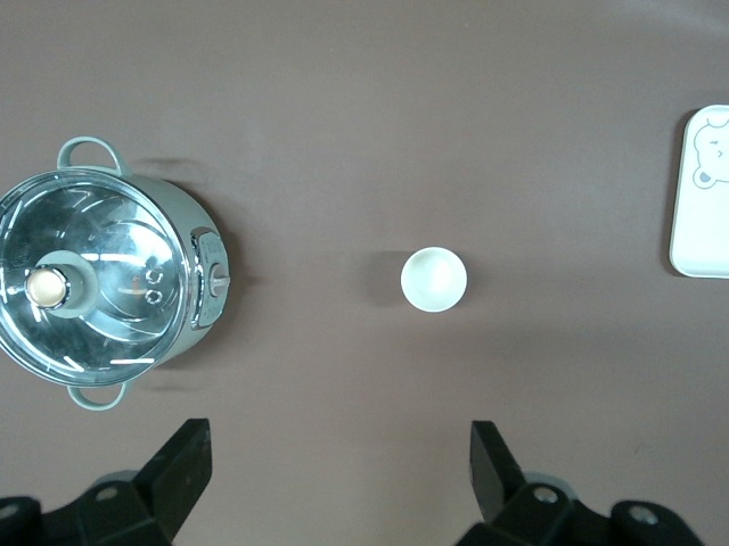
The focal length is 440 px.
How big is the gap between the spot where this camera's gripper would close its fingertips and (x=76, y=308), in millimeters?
402

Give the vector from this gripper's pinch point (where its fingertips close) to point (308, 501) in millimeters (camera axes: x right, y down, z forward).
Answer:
(-78, 268, 484)

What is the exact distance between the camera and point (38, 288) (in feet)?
1.39

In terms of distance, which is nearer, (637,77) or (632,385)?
(637,77)

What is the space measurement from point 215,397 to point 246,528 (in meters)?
0.21

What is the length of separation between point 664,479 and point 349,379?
0.48 meters

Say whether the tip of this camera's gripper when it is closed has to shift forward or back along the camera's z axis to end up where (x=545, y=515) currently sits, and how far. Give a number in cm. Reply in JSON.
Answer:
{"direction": "back", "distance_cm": 6.6}

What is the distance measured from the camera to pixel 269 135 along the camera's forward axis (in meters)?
0.59

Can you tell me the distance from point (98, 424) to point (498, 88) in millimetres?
735

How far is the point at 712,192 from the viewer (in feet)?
1.89

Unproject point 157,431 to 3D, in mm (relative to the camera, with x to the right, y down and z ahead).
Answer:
(-308, 225, 642)

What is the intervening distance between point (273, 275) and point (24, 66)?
16.90 inches

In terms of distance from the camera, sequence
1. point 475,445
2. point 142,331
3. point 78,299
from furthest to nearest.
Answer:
1. point 142,331
2. point 78,299
3. point 475,445

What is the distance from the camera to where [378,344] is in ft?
2.02

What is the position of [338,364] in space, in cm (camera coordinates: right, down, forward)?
(-4.1, 12.2, 62.2)

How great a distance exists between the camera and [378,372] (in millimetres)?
622

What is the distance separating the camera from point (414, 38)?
0.57 m

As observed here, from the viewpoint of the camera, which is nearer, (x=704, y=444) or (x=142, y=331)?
(x=142, y=331)

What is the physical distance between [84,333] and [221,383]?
0.19 metres

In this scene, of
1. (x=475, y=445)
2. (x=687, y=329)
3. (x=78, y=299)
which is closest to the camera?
(x=475, y=445)

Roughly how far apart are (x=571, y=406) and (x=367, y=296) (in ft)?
1.08

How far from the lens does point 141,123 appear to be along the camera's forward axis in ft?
1.93

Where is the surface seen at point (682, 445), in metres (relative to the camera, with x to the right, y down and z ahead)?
(0.448, 0.239, 0.623)

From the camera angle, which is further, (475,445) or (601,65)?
(601,65)

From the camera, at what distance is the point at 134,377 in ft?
1.61

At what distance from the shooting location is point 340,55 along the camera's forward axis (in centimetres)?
57.2

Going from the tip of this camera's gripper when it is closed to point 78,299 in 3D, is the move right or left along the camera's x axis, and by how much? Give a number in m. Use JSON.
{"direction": "left", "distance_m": 0.282}
